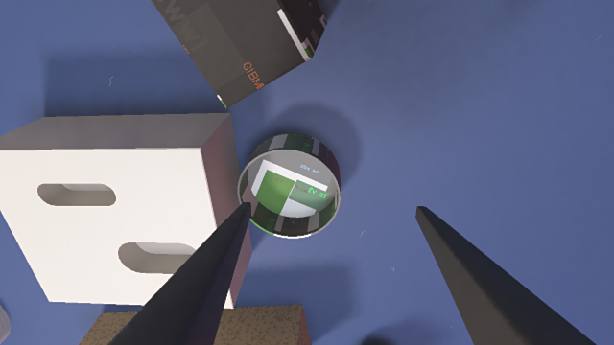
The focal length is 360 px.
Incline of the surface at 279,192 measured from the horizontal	0°
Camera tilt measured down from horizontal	62°
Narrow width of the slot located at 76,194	15 millimetres
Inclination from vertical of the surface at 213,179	0°
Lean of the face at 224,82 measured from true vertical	90°
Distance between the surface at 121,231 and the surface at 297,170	111 millimetres
